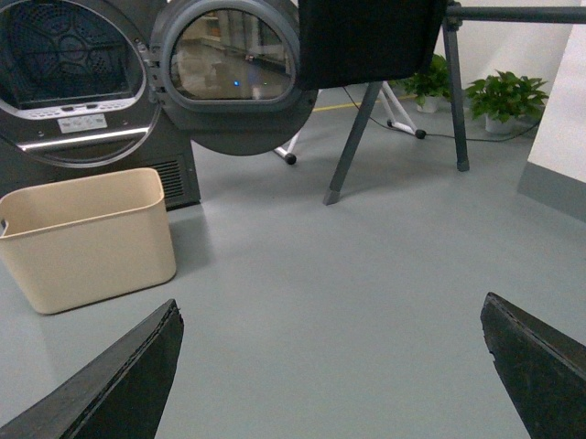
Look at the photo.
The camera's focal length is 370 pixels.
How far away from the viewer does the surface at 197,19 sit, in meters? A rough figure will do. Around 0.95m
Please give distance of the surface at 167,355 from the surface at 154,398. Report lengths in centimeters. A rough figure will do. Around 1cm
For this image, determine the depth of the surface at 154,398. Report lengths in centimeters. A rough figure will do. Around 8cm
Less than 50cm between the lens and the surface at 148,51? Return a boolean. False
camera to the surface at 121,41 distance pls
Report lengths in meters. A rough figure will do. Around 1.07m
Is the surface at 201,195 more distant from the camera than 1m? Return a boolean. True
